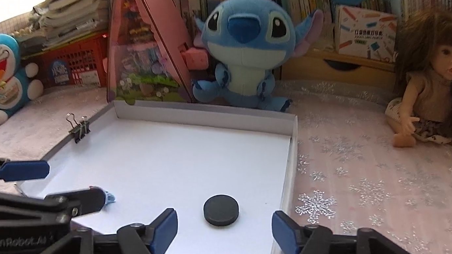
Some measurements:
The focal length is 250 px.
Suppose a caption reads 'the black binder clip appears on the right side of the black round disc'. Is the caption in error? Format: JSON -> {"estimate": "yes"}
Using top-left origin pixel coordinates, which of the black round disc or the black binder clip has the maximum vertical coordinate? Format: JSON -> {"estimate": "the black round disc"}
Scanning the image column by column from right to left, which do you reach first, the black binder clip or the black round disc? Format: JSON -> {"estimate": "the black round disc"}
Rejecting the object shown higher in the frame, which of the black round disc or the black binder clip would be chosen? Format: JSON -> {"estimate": "the black round disc"}
